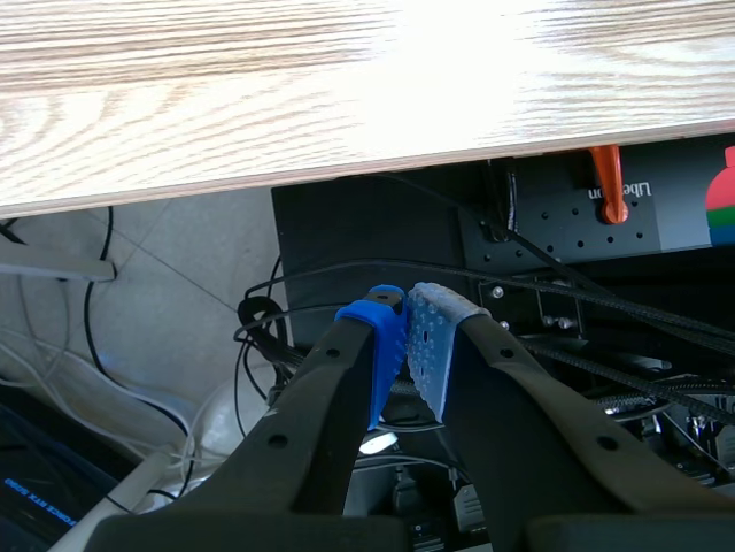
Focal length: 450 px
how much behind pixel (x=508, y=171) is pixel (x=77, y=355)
362 millimetres
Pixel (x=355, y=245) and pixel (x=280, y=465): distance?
320 millimetres
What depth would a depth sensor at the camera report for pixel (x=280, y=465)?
62 millimetres
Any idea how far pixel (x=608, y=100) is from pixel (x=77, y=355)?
816 millimetres
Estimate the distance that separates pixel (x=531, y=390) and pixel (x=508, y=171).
320 millimetres
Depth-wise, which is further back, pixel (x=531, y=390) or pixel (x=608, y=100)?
pixel (x=608, y=100)
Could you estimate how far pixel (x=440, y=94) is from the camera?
167 millimetres
